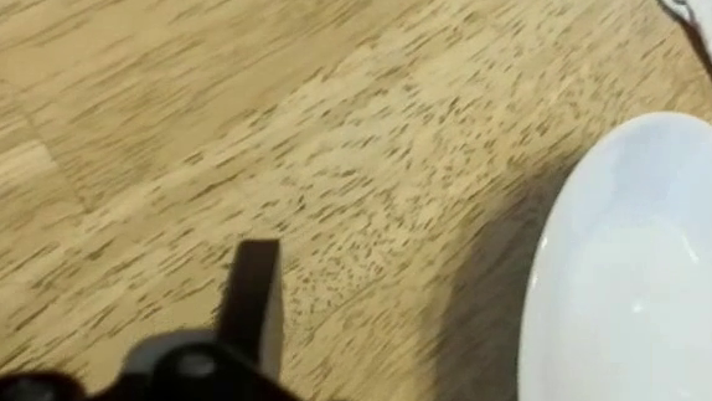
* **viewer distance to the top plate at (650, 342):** 33 cm
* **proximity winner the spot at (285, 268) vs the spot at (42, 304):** the spot at (42, 304)
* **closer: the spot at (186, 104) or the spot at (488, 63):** the spot at (186, 104)
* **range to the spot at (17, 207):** 23 cm
